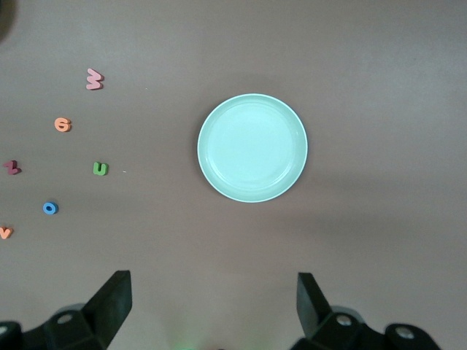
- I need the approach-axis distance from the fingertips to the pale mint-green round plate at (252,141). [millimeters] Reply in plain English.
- Approximately 374mm.
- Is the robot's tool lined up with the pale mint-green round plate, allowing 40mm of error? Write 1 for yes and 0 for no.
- 0
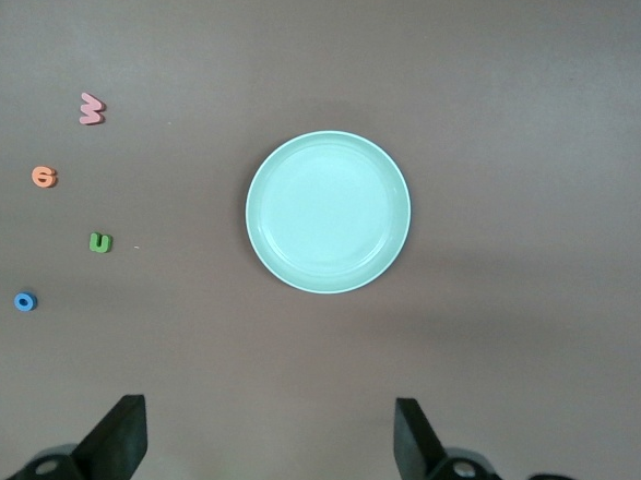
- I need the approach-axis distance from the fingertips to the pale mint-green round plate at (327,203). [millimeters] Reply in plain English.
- Approximately 374mm.
